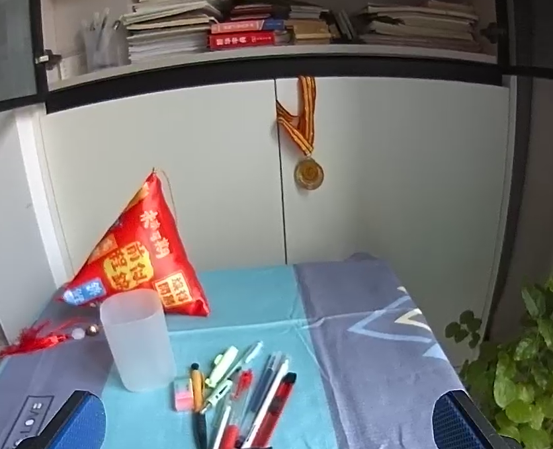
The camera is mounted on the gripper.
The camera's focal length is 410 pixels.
* **the red triangular pillow at <135, 265> range from camera:** 20.1 inches
* **camera-nearest of the frosted plastic cup at <137, 341> and the red tassel at <37, 342>:** The frosted plastic cup
* **the pink eraser at <182, 394> depth (from camera):** 15.5 inches
* **depth at the point at <1, 191>:** 30.2 inches
* **more distant: the point at <180, 430> or the point at <149, 309>:** The point at <149, 309>
* **true distance the frosted plastic cup at <137, 341> to the red triangular pillow at <135, 265>:** 5.8 inches
* **estimated depth of the point at <274, 157>:** 32.7 inches
